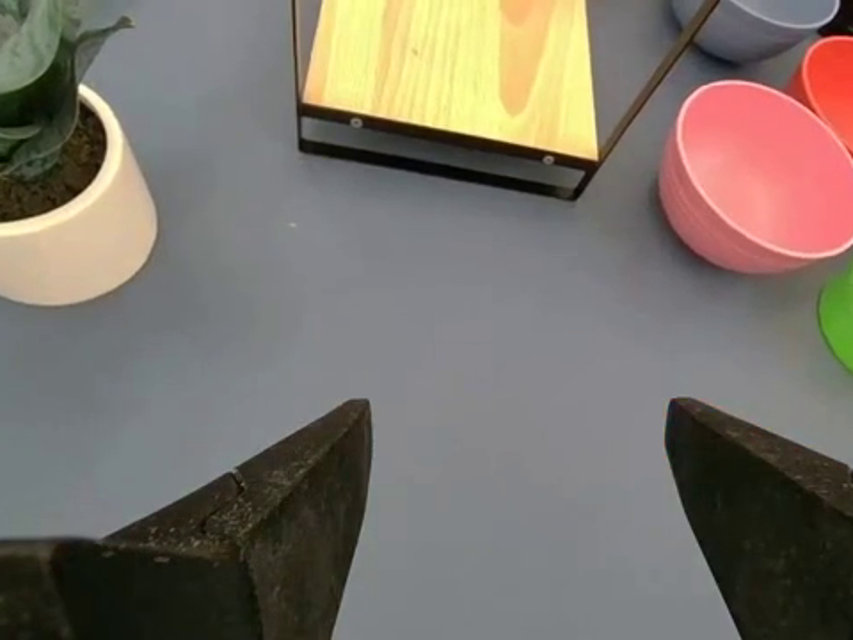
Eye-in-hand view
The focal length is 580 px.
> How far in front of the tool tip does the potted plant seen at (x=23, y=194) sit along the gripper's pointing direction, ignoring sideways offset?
16.3 centimeters.
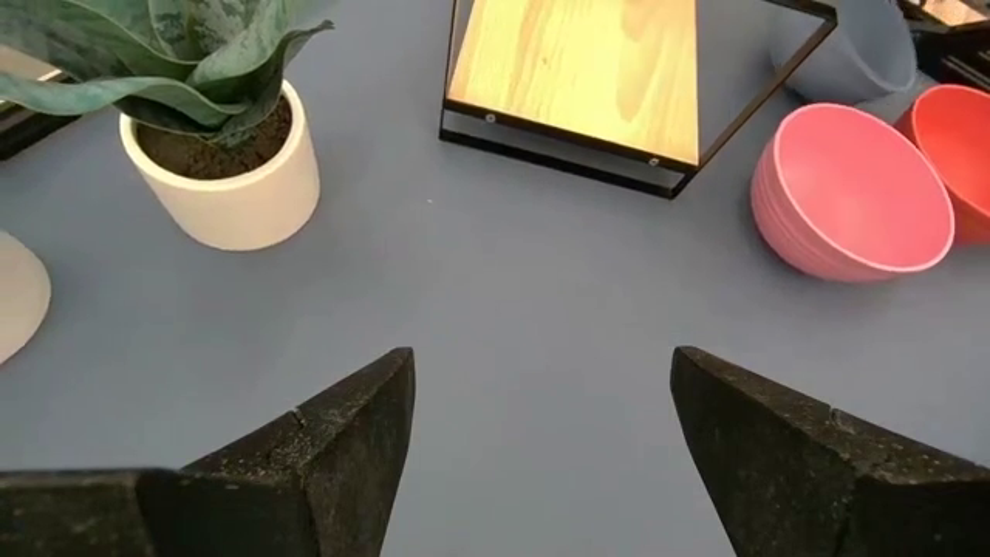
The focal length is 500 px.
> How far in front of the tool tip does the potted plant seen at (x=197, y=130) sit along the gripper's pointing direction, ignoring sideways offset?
16.2 centimeters.
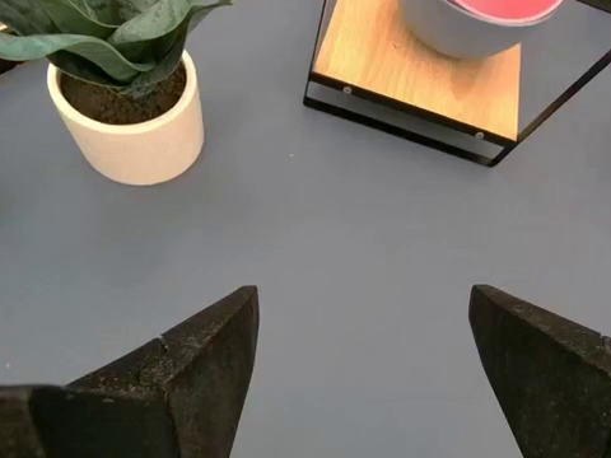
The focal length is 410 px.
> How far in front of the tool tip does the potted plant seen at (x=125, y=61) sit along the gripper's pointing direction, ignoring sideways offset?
12.6 centimeters.
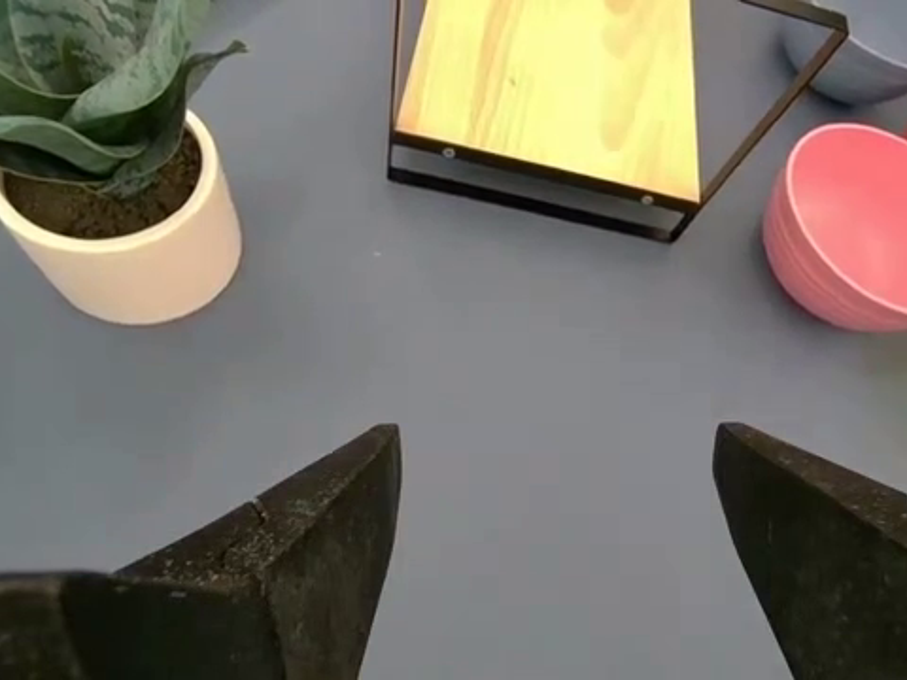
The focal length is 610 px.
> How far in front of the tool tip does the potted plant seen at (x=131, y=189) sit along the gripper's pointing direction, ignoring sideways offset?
17.1 centimeters.
